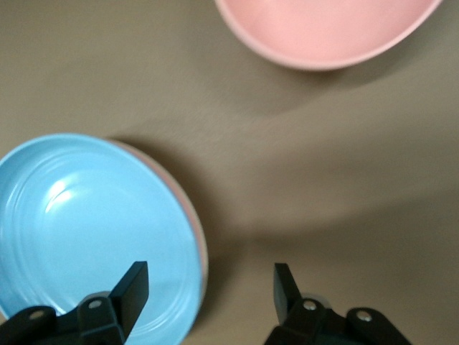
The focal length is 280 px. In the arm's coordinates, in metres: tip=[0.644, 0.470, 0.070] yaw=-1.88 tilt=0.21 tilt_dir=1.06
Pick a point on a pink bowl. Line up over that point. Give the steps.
Pink bowl: at (327, 29)
Going straight down, the gripper lands at: (235, 237)
Error right in the image ≈ 0.072 m
Error up in the image ≈ 0.159 m
Image right, in the arm's axes = (cos(yaw), sin(yaw)) = (cos(-1.88), sin(-1.88)) = (-0.304, -0.953)
Image up, in the arm's axes = (-sin(yaw), cos(yaw)) = (0.953, -0.304)
Move = error right × image right + error up × image up = 0.072 × (-0.304, -0.953) + 0.159 × (0.953, -0.304) = (0.130, -0.117) m
Target = tip + move = (0.644, 0.470) + (0.130, -0.117) = (0.774, 0.353) m
Distance to move = √(0.130² + (-0.117)²) = 0.175 m
Already lined up (within 0.02 m)? 0.175 ≥ 0.02, so no
